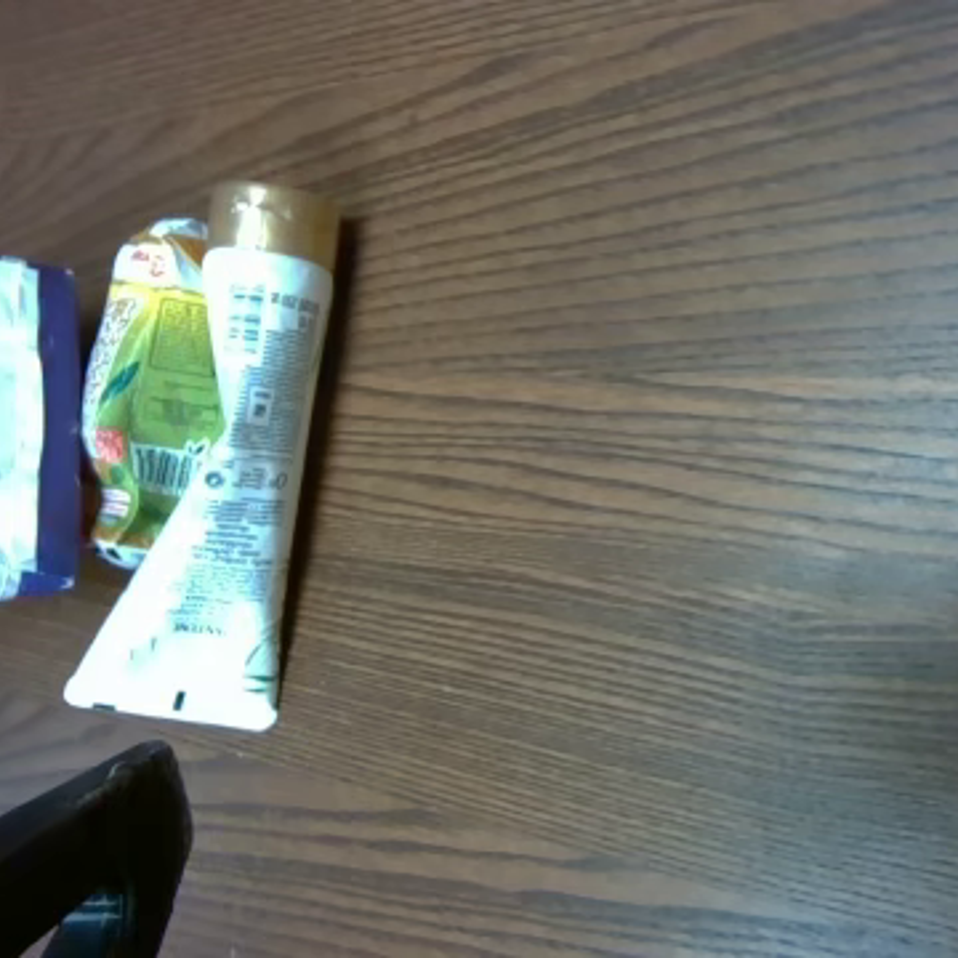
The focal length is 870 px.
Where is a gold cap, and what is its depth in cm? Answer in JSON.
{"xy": [267, 216], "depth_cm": 31.4}
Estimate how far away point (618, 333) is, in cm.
29.7
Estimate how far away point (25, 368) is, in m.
0.333
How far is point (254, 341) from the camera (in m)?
0.309
